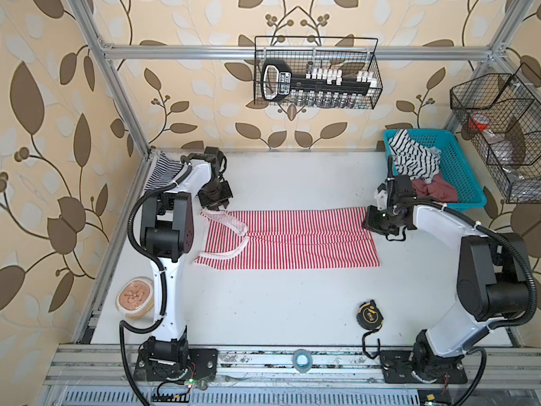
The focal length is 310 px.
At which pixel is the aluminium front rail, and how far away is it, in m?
(67, 365), 0.768 m
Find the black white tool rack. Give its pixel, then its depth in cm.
(315, 86), 85.7 cm
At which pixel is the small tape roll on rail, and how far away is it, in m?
(303, 360), 0.765 m
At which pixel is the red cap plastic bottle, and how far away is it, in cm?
(498, 143), 71.5 cm
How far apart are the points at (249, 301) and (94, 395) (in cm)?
41.7
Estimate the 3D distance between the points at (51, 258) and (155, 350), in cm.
35.7
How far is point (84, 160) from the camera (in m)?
0.893
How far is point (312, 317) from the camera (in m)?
0.835
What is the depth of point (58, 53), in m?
0.792
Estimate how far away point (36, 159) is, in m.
0.707
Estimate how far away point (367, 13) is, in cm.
86.5
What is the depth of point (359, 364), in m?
0.764
